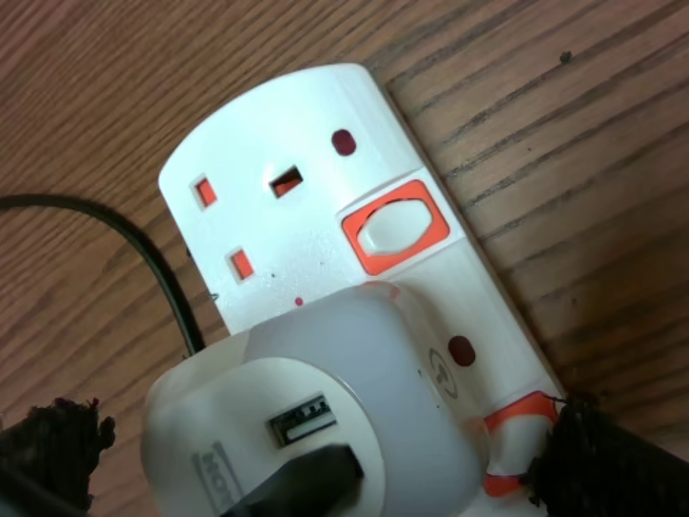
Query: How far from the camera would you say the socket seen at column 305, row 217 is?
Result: 0.113 metres
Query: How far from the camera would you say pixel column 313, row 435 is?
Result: 0.078 metres
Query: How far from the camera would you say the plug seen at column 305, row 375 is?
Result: 0.078 metres
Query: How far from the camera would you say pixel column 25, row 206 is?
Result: 0.183 metres
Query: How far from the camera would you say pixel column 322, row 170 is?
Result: 0.111 metres
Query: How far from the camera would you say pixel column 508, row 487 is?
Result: 0.101 metres
